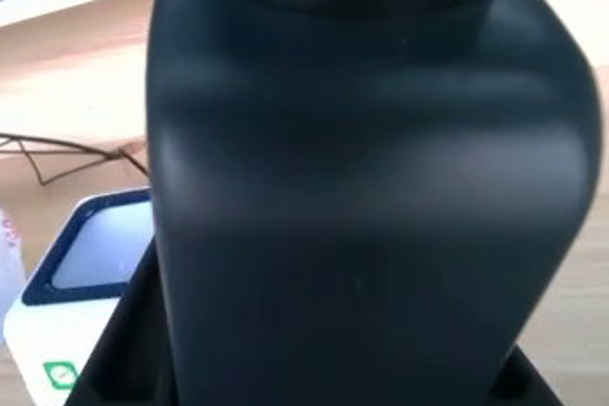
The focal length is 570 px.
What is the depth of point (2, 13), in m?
0.47
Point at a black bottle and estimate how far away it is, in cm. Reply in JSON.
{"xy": [374, 92], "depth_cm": 4.4}
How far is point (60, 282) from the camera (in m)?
0.26
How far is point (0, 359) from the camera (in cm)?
33.8
